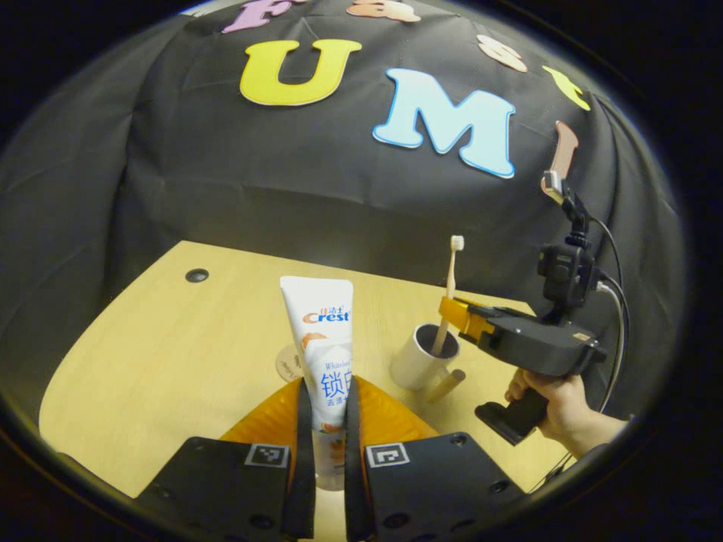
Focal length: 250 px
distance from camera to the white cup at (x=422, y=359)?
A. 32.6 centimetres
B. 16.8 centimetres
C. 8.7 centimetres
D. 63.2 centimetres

A

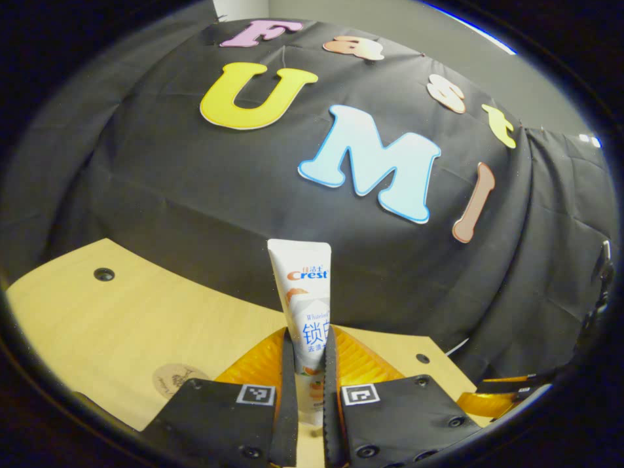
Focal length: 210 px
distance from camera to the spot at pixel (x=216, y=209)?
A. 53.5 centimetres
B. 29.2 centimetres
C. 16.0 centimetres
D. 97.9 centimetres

A

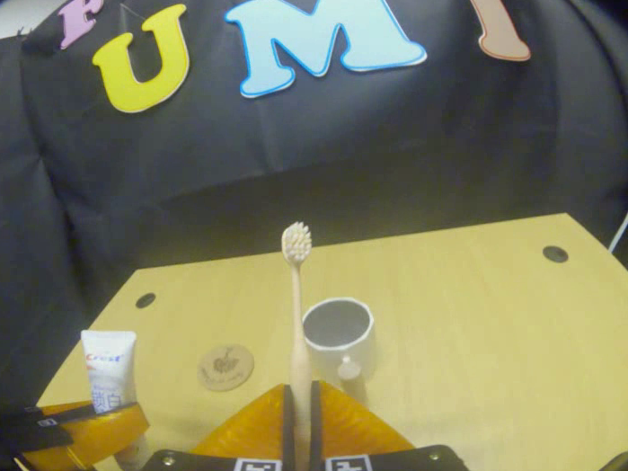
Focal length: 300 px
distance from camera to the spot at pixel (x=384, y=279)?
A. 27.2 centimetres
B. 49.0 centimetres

B

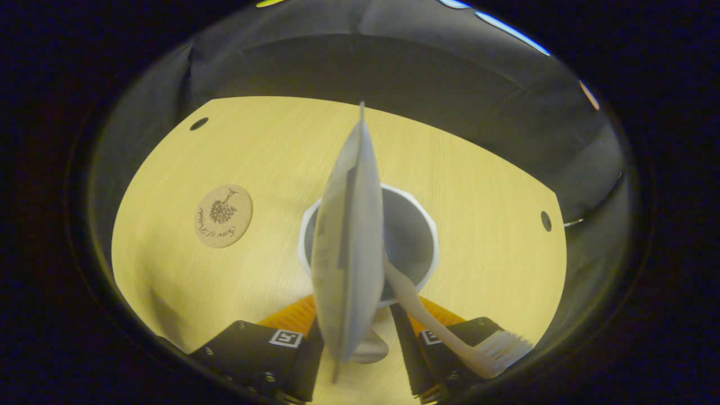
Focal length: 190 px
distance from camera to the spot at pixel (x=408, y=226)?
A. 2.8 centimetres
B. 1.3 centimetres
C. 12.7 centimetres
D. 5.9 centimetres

C

